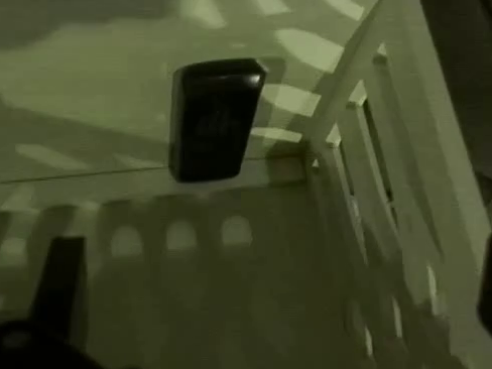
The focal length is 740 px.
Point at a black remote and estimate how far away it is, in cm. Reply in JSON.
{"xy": [218, 119], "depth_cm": 49.1}
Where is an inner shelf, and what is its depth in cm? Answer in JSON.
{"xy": [84, 76], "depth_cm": 45.8}
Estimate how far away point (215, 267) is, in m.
0.575
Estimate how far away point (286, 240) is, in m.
0.587
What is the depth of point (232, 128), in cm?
50.6
